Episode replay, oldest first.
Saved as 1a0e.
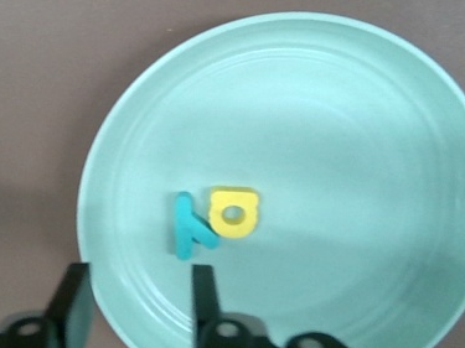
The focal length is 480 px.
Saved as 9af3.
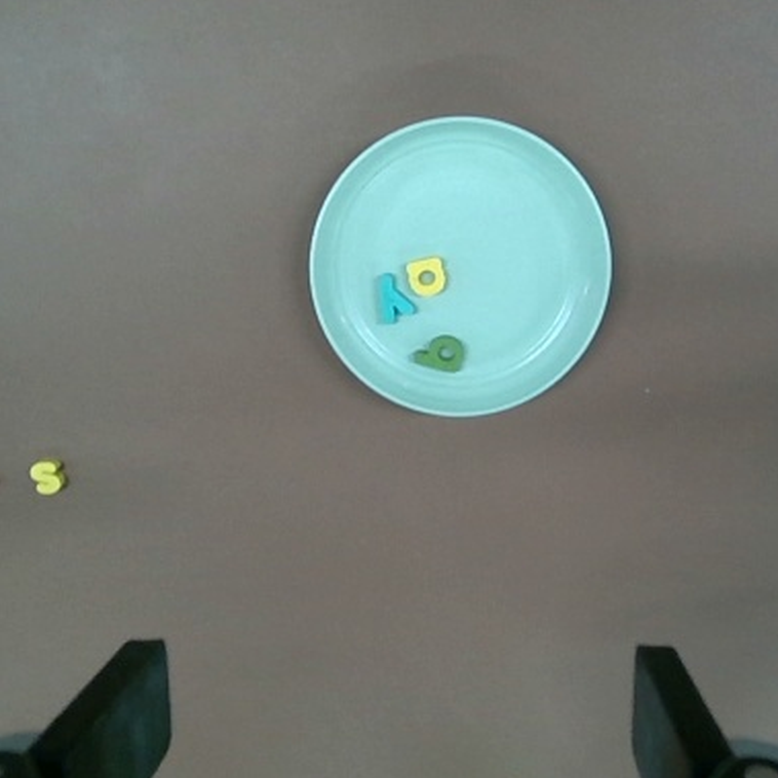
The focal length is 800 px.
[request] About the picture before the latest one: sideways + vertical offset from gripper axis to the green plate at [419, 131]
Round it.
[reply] 0.13 m to the right and 0.05 m up in the gripper's frame.
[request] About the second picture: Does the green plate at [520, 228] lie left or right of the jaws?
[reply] Easy: right.
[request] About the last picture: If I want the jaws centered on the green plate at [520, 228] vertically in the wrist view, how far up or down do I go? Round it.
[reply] Nudge it 0.11 m up.
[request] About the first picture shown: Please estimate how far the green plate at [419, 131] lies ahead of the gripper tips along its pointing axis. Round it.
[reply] Approximately 0.07 m.
